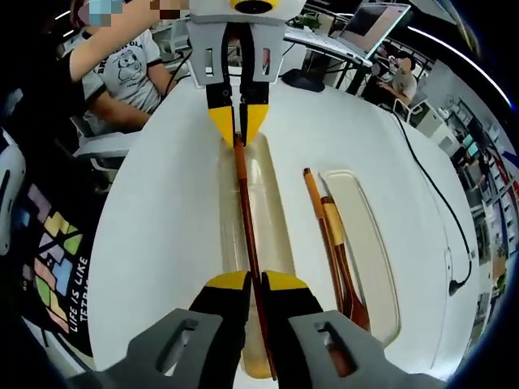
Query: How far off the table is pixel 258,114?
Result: Its height is 58 mm.
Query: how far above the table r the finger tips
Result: The drop is 16 mm.
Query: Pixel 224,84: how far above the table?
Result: Its height is 87 mm.
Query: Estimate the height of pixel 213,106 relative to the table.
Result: It's 69 mm up.
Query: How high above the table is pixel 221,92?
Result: It's 80 mm up.
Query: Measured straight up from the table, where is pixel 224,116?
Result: Its height is 59 mm.
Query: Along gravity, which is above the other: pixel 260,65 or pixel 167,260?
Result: It's pixel 260,65.
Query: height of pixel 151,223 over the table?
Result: Its height is 0 mm.
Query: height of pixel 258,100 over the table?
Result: Its height is 71 mm.
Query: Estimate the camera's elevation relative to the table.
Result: It's 151 mm up.
